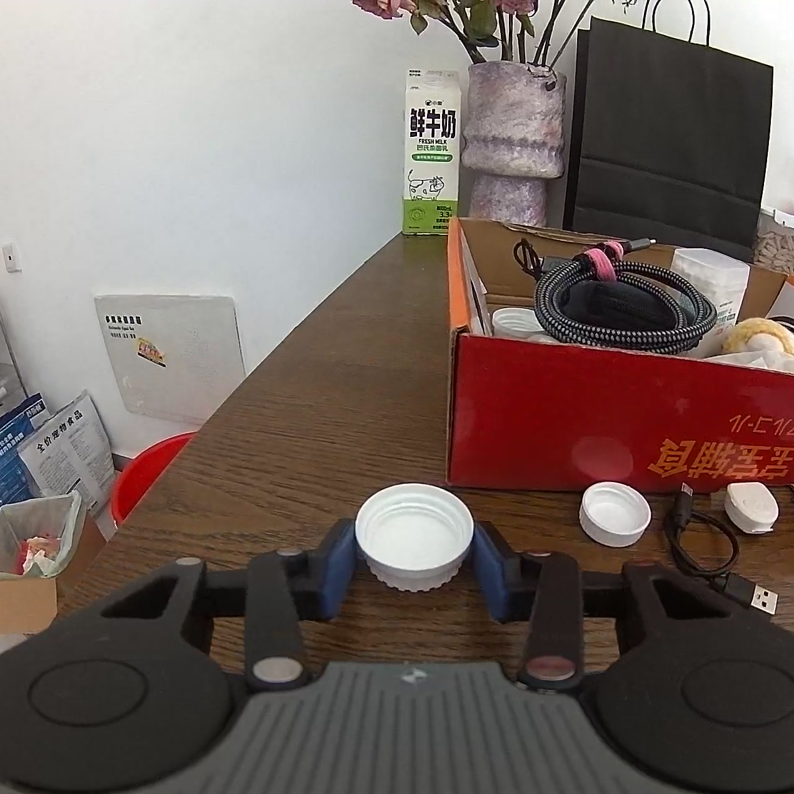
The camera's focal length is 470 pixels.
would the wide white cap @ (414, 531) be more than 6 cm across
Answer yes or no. no
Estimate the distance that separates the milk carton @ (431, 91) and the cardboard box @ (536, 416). about 52.6 cm
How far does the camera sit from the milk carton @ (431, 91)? about 49.1 cm
